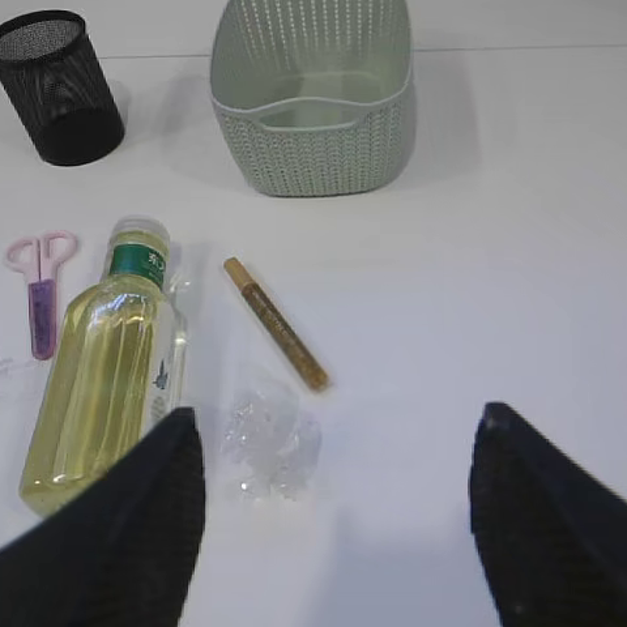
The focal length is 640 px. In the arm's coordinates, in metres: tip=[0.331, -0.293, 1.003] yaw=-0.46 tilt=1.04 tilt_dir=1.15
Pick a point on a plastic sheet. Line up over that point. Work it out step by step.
Plastic sheet: pixel (269, 447)
Where the gripper would land: (354, 621)
Offset right in the image ≈ -0.048 m
Offset up in the image ≈ 0.094 m
Image right, in the arm's axes = (cos(yaw), sin(yaw)) = (cos(-0.46), sin(-0.46)) = (0.896, -0.444)
Image up, in the arm's axes = (-sin(yaw), cos(yaw)) = (0.444, 0.896)
Move = offset right · image right + offset up · image up = -0.048 · (0.896, -0.444) + 0.094 · (0.444, 0.896) = (-0.001, 0.106) m
New position = tip + move = (0.331, -0.293) + (-0.001, 0.106) = (0.330, -0.187) m
Length of the move = √((-0.001)² + 0.106²) = 0.106 m
Lined up already (within 0.02 m)? 0.106 ≥ 0.02, so no
